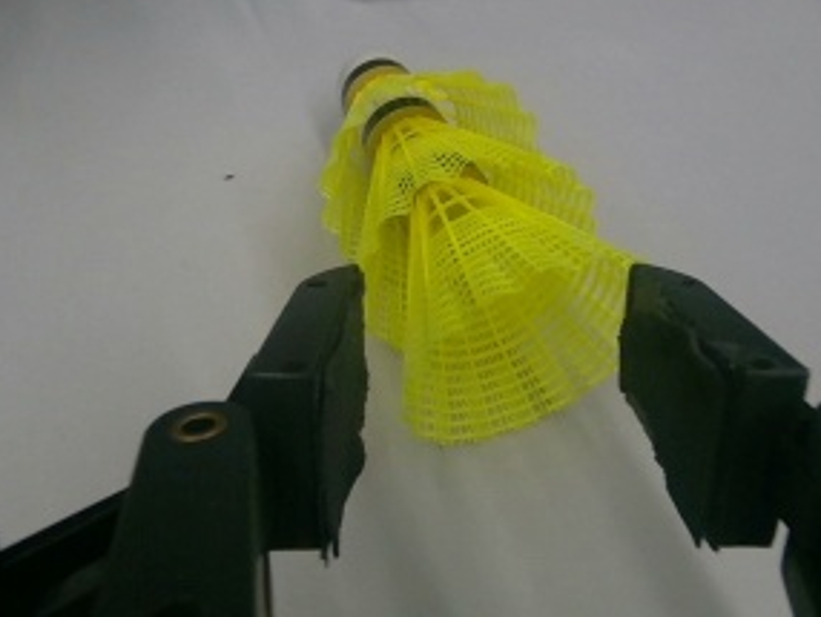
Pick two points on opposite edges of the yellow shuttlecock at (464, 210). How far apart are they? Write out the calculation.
True size ≈ 10.5 cm
Edge pixels: (408, 75), (549, 411)
Size in the image = √((549 − 408)² + (411 − 75)²) = 364 px
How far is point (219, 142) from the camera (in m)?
0.207
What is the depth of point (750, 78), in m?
0.293
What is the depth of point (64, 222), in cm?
17.7
